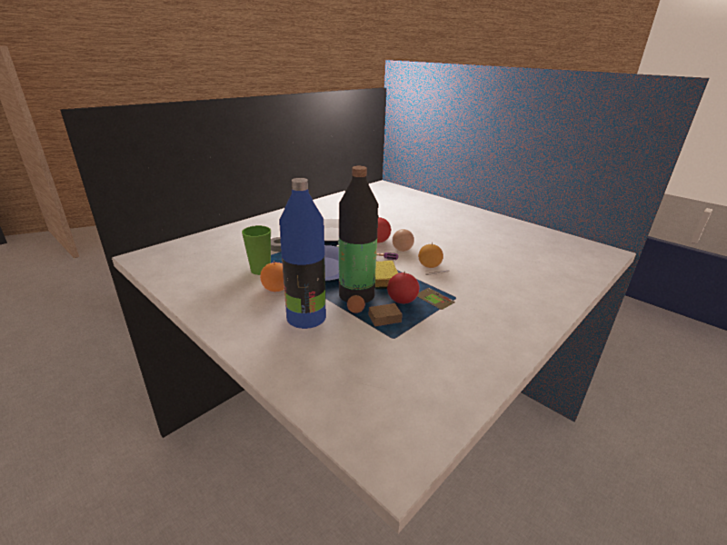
Depth check: is pixel (278, 182) in front of the box at (384, 314) from the camera's point of view?
[A] No [B] Yes

A

What's the camera's distance to the bottle at (303, 258)?
[A] 443 mm [B] 802 mm [C] 245 mm

B

What's the depth to the ball at (355, 303)?
[A] 915 mm [B] 499 mm

A

How far is the cup at (257, 247) from where the picture was taken?
[A] 1464 mm [B] 2926 mm [C] 2069 mm [D] 1035 mm

D

For this photo, is pixel (189, 204) or pixel (368, 204) closer to the camera?
[A] pixel (189, 204) [B] pixel (368, 204)

B

In terms of distance to the camera, which is greater: pixel (329, 216) or pixel (310, 261)?
[A] pixel (329, 216) [B] pixel (310, 261)

A

